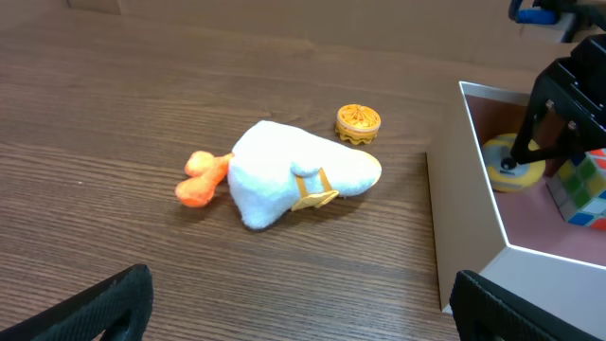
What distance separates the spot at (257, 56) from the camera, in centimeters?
50.5 cm
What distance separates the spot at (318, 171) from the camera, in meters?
0.234 m
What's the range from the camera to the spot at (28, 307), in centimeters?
20.7 cm
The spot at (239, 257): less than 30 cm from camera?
yes
